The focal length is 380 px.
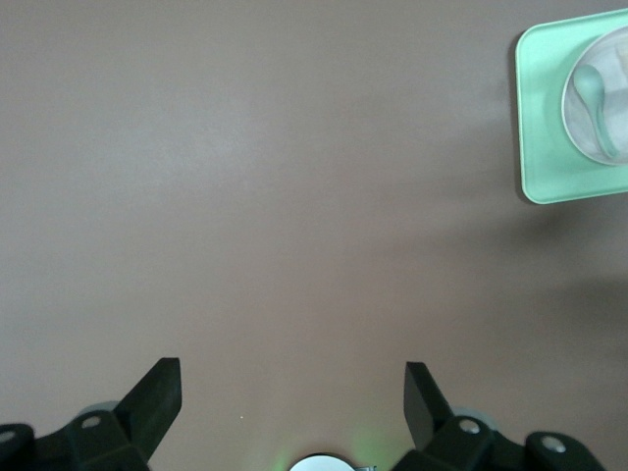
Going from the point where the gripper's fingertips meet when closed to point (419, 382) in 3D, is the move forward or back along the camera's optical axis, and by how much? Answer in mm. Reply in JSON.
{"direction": "back", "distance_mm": 32}

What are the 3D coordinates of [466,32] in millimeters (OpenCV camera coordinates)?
(224, -311, 566)

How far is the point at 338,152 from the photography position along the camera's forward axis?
0.604m

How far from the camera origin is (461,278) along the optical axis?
0.639 metres

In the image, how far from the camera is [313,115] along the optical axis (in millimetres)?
594

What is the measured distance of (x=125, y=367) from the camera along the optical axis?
2.253 feet

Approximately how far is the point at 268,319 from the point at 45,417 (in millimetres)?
473

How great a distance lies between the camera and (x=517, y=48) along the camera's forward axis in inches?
22.00

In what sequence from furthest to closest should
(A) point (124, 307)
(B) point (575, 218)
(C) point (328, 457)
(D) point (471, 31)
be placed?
(C) point (328, 457), (A) point (124, 307), (B) point (575, 218), (D) point (471, 31)

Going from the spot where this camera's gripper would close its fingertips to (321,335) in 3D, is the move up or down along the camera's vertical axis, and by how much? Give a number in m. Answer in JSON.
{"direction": "down", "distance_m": 0.104}

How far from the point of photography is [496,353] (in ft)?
2.176

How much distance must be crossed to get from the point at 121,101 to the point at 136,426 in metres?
0.610

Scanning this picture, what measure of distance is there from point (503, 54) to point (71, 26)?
26.03 inches

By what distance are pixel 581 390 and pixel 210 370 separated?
665 mm

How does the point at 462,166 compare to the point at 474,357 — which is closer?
the point at 462,166

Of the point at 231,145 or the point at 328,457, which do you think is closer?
the point at 231,145

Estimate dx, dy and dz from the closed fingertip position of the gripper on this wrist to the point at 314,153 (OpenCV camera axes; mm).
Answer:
(6, -199, 441)

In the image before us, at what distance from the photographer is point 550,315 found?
64.7 cm

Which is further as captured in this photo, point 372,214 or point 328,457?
point 328,457

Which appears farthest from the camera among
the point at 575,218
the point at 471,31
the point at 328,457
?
the point at 328,457

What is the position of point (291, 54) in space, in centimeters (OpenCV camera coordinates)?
(-3.8, -28.3, 57.8)

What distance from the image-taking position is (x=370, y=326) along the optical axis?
2.163 ft

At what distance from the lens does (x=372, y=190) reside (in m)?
0.615

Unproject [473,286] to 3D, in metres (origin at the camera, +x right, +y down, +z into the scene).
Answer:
(0.264, 0.078, 0.641)

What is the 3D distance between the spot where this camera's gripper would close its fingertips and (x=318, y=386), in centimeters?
55.8

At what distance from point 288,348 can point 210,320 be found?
0.146 m

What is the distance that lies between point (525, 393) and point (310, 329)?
1.325ft
